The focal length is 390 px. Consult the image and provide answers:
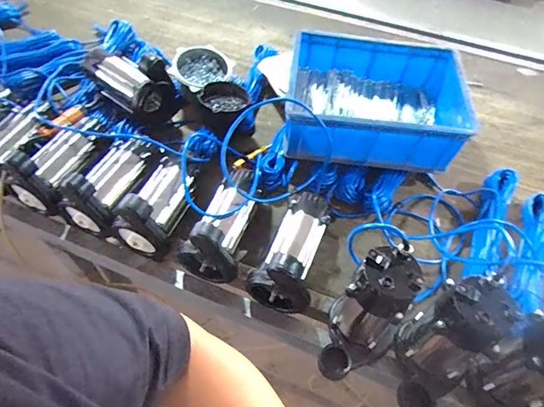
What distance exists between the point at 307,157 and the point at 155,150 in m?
0.358

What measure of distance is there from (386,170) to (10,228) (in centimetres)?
88.1

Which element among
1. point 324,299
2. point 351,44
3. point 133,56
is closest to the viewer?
point 324,299

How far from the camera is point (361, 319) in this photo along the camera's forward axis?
25.71 inches

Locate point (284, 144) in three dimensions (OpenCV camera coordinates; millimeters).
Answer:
(29, -142, 930)

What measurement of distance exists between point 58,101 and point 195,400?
1.023m

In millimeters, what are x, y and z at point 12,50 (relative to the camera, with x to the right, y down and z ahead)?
(-787, -466, 1169)

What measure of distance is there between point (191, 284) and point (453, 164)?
2.332 feet

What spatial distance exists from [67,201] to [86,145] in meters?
0.182

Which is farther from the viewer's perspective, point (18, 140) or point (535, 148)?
point (535, 148)

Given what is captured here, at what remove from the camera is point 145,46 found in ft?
3.986

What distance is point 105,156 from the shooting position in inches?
34.43

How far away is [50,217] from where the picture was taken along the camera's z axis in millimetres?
862

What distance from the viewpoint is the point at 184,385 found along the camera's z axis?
345 millimetres

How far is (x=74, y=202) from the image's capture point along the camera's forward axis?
0.760m

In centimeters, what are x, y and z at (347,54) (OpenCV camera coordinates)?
(19.6, -38.5, 99.5)

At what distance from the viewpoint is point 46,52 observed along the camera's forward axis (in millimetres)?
1177

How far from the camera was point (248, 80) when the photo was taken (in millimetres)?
1129

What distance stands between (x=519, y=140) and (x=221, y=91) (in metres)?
0.831

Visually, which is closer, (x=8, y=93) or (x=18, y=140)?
(x=18, y=140)

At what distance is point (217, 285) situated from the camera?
78.8 centimetres

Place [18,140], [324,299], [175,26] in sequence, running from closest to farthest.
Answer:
[324,299]
[18,140]
[175,26]

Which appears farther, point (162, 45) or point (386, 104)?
point (162, 45)
